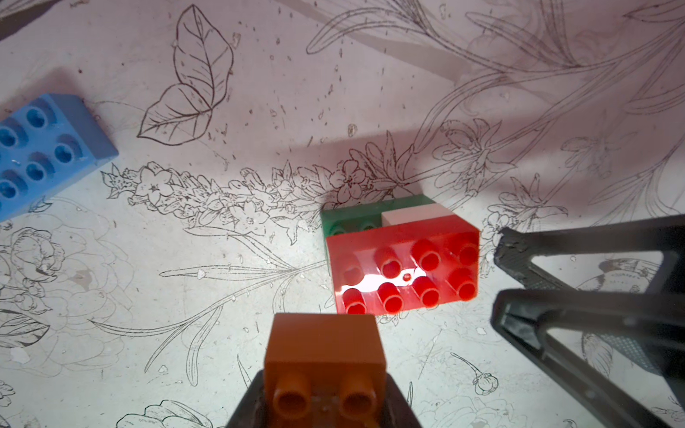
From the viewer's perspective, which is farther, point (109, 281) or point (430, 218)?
point (109, 281)

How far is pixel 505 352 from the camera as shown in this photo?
0.223 meters

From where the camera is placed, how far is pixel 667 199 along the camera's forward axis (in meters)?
0.203

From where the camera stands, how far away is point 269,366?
7.2cm

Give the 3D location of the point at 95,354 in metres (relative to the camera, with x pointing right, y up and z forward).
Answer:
(-0.163, -0.086, 0.178)

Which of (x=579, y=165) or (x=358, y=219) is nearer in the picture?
(x=358, y=219)

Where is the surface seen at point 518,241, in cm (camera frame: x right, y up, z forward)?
(8.3, -1.3, 14.2)

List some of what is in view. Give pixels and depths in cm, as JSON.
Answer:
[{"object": "long blue brick", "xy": [25, 156], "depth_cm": 12.5}, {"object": "short orange brick", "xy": [325, 374], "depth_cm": 7.2}]

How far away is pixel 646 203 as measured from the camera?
202 millimetres

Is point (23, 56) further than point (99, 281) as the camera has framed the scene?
No

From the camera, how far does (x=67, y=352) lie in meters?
0.176

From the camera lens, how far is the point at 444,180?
0.178 metres

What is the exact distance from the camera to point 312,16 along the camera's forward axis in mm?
145

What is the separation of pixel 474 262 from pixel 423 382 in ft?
0.460

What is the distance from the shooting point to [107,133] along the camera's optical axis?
145 millimetres

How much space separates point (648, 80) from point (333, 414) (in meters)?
0.237

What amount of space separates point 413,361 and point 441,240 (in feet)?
0.428

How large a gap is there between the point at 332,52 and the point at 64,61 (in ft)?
0.425
